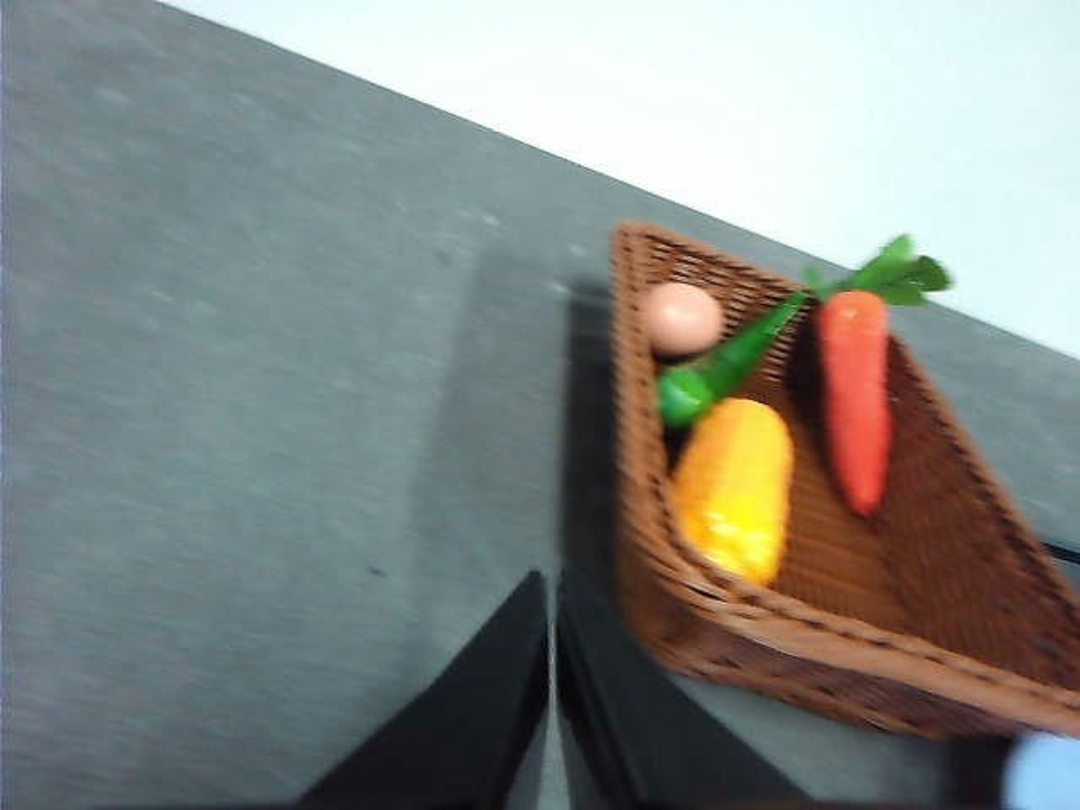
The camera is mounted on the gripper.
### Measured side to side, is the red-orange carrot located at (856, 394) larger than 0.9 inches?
yep

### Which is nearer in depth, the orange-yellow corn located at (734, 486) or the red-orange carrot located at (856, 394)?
orange-yellow corn

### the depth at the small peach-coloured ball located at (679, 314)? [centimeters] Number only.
43.1

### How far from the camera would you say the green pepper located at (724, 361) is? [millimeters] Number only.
412

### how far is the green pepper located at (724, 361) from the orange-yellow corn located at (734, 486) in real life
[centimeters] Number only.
14.3

